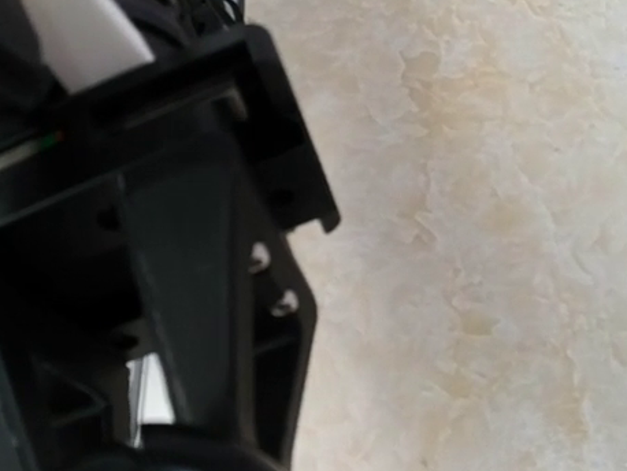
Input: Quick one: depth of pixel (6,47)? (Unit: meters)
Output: around 0.090m
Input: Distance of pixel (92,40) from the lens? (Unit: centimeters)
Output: around 12.8cm
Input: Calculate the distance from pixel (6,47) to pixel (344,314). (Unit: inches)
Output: around 12.3in
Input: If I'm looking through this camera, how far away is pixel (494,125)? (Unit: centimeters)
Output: around 44.3cm
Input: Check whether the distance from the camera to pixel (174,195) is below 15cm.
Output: yes
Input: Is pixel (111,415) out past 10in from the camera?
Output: no
